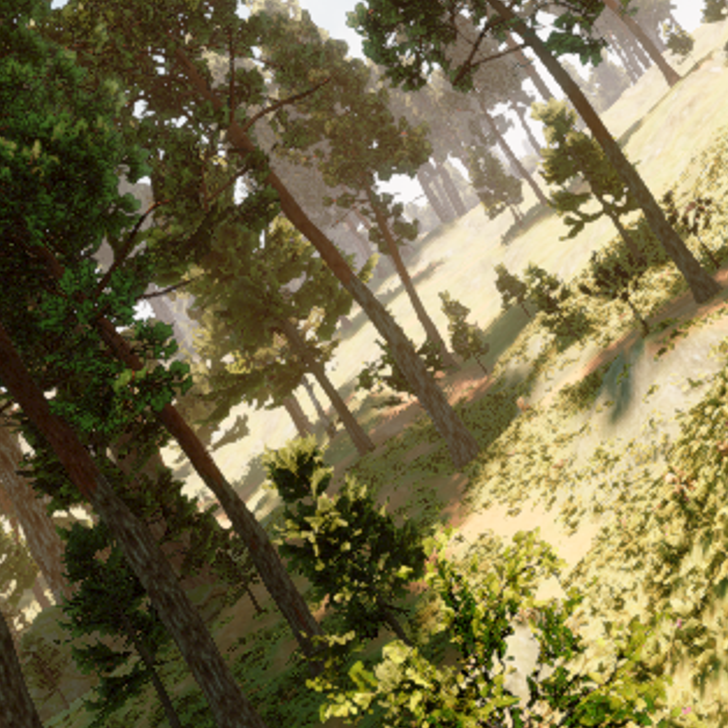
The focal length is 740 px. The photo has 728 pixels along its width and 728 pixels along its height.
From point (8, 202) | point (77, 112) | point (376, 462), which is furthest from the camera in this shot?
point (376, 462)

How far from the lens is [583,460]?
21.8m

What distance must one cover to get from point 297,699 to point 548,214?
165 ft

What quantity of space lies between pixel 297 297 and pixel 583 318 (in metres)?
15.8

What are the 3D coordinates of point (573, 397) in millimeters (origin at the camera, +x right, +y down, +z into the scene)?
(7442, 1042, 26089)

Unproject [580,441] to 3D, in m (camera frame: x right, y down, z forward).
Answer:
(6.58, 2.19, 22.53)

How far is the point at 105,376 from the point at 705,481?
12.8m

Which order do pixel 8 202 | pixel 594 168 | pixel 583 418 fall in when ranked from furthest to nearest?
pixel 594 168
pixel 583 418
pixel 8 202

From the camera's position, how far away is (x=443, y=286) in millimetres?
70614

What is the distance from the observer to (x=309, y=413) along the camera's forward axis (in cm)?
7227

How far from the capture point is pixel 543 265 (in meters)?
50.5

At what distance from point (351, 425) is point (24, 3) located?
83.8 feet

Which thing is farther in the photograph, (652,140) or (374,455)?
(652,140)

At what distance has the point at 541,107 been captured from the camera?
105 ft

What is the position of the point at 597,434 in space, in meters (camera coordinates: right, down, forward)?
(6.92, 1.95, 21.98)

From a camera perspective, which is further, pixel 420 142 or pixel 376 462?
pixel 420 142

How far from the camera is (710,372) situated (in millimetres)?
18342

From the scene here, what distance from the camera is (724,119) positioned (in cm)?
3485

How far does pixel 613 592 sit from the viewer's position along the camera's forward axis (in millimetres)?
15721

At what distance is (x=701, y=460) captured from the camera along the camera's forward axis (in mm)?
14003

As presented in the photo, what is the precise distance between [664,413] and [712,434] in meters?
4.74

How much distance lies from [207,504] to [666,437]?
57.0 meters
